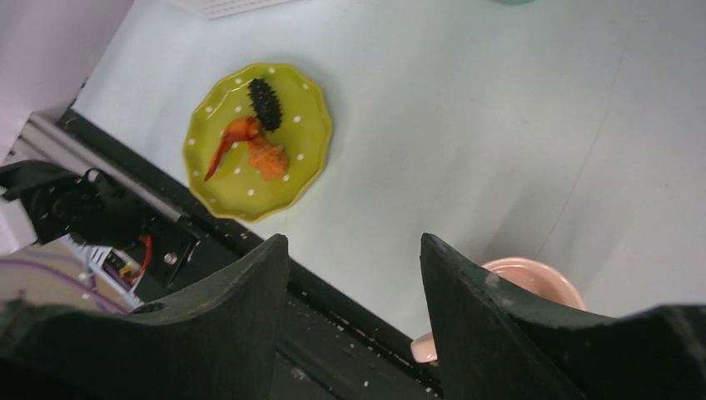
Need to know the nearer one: the pink cup at x=534, y=279 or the spot at x=183, y=248.
The pink cup at x=534, y=279.
Which of the spot at x=81, y=108 or the spot at x=536, y=121 is the shorter distance from the camera?
The spot at x=536, y=121.
Tell me which of the spot at x=511, y=182 and the spot at x=202, y=119 sits nearer to the lens.
The spot at x=511, y=182.
The spot at x=658, y=178 or the spot at x=566, y=312, which one's closer?
The spot at x=566, y=312.
What's the as-the-crow-flies distance from the pink cup at x=534, y=279 to the spot at x=566, y=312? Report lengths in inches.
~8.9 inches.
